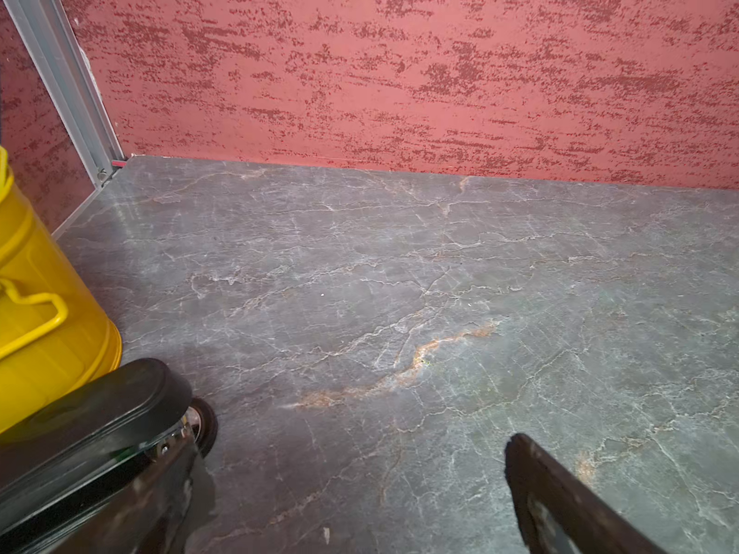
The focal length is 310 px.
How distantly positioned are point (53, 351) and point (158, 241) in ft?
0.500

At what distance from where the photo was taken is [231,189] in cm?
34.6

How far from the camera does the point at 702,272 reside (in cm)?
35.6

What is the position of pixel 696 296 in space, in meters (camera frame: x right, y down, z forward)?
(0.321, 0.018, 0.326)

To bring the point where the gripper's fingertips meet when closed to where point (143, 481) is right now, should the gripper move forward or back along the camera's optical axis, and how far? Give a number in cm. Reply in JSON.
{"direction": "back", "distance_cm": 2.3}

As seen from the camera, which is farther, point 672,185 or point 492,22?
point 672,185

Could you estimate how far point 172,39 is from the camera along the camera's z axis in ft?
1.055

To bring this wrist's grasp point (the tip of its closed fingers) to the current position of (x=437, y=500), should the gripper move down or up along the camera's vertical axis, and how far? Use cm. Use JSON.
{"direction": "down", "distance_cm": 6.4}

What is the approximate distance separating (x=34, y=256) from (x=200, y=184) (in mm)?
233

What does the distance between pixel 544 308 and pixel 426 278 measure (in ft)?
0.343

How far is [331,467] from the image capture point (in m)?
0.174

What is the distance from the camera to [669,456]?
0.685ft

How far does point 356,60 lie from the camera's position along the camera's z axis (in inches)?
13.89

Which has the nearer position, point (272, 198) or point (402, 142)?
point (272, 198)

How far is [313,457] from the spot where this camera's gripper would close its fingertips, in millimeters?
96

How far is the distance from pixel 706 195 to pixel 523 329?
1.542ft

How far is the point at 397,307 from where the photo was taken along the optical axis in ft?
0.856

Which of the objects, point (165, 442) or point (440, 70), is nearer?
point (165, 442)

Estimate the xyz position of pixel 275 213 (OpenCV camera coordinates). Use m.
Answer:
(-0.101, -0.063, 0.326)

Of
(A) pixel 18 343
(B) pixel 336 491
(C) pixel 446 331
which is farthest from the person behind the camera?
(C) pixel 446 331

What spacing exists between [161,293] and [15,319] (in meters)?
0.115

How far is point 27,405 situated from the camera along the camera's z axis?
0.461 ft

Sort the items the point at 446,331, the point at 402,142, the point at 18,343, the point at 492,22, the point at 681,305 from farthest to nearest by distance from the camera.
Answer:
the point at 402,142 > the point at 492,22 > the point at 681,305 > the point at 446,331 > the point at 18,343

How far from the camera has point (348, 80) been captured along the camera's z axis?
0.365 m

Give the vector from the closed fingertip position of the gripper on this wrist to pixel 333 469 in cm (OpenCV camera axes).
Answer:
(-1.5, 5.1, 7.8)

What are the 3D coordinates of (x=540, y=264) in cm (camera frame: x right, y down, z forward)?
(17.2, -1.2, 32.6)

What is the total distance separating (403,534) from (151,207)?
0.339 metres
